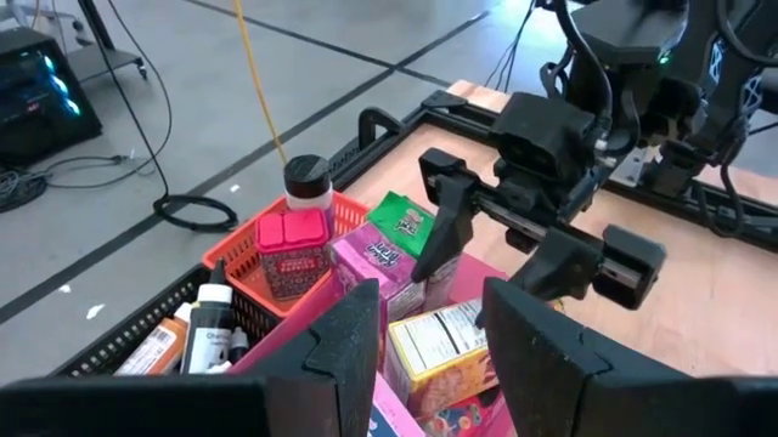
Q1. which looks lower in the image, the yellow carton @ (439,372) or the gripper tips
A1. The yellow carton @ (439,372) is lower in the image.

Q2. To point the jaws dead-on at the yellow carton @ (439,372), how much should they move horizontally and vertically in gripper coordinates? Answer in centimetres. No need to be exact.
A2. Shift 2 centimetres right and 11 centimetres down.

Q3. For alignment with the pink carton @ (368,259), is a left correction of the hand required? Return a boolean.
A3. True

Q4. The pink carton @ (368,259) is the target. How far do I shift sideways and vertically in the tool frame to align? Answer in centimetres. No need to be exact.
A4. Go 3 centimetres left and 7 centimetres down.

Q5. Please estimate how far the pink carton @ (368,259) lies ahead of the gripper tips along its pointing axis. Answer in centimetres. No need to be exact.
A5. 17 centimetres along the approach axis.

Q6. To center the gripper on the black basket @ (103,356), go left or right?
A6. Easy: left.

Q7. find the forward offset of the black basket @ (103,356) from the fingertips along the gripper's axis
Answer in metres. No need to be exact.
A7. Something like 0.16 metres.

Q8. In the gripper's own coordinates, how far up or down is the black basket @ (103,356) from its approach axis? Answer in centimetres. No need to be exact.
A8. Move 16 centimetres down.

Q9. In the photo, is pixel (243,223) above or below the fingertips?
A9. In the photo, pixel (243,223) is above the fingertips.

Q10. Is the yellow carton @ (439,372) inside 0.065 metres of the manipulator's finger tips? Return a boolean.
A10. False

